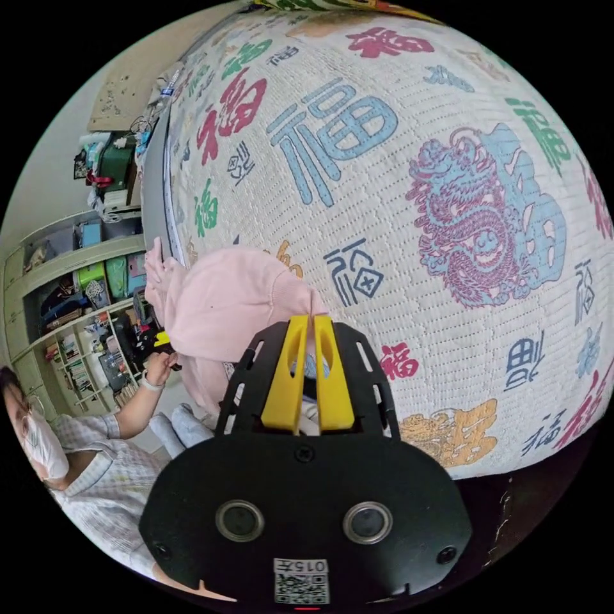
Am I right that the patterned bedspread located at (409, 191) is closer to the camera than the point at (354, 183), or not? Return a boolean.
true
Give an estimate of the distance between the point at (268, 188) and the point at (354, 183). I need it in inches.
6.2 inches
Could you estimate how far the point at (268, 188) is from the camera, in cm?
26.5 centimeters
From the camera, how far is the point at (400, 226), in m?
0.189 meters
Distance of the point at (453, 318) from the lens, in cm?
18.8 centimeters
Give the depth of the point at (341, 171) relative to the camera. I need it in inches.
7.8 inches
